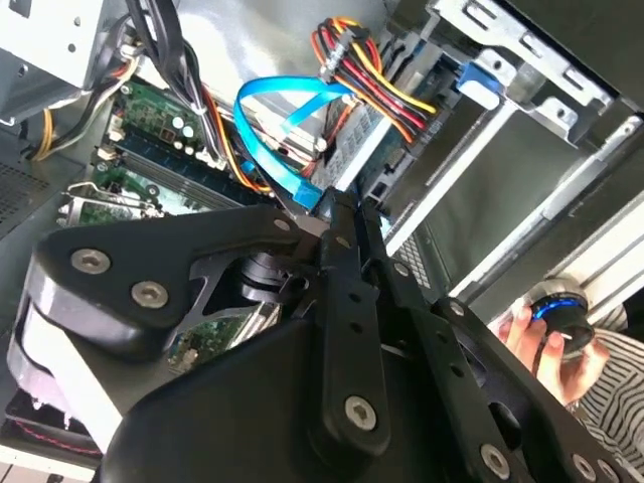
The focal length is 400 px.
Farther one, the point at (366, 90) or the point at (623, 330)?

the point at (623, 330)

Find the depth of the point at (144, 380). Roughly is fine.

7 cm

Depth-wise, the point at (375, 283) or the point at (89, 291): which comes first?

the point at (89, 291)

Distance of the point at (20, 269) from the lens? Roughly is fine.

30 cm

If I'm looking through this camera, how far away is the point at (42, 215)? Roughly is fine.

29 cm

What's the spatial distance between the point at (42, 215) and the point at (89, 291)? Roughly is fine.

29 cm

